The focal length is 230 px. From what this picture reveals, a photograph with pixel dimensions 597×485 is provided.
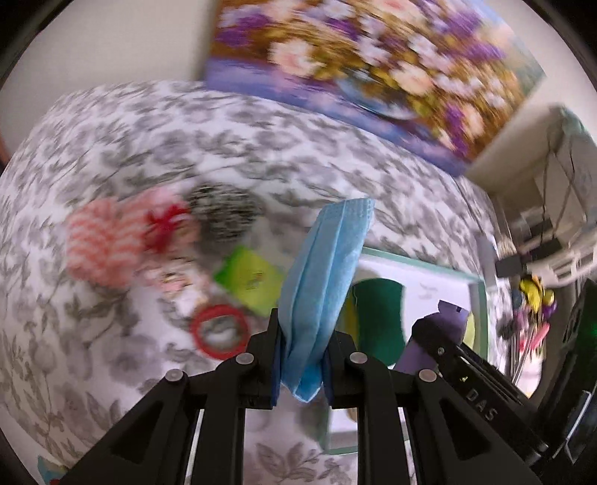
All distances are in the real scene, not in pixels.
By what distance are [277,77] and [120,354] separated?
449 millimetres

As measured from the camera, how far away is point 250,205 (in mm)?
228

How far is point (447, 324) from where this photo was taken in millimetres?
142

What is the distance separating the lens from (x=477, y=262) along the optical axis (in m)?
0.353

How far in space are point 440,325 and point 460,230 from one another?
31.6 cm

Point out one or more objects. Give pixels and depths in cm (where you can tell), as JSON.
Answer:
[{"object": "folded blue face mask", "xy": [325, 284], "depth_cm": 9.3}, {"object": "green packet", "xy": [250, 280], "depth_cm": 20.7}, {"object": "spotted scrunchie", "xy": [224, 213], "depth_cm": 20.5}, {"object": "pink-and-white zigzag cloth", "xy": [105, 243], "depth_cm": 16.6}, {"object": "red ring", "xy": [220, 332]}, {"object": "green sponge", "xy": [377, 321], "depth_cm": 21.9}]

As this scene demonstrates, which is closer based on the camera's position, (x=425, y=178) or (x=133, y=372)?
(x=133, y=372)

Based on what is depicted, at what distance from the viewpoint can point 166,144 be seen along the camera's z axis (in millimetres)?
256

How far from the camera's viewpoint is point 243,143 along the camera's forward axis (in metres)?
0.289

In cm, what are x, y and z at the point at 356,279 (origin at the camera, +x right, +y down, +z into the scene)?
(6.9, 2.7, 26.0)

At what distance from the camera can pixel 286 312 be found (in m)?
0.096

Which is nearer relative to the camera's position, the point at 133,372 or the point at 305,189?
the point at 133,372

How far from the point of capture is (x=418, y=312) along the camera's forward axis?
0.271 meters

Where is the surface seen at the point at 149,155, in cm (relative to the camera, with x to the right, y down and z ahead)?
(-20.2, -13.8, 24.4)

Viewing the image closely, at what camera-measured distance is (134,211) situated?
180 mm

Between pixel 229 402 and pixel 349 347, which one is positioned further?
pixel 349 347

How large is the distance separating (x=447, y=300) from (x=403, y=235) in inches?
4.95

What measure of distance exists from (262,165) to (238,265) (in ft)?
0.437
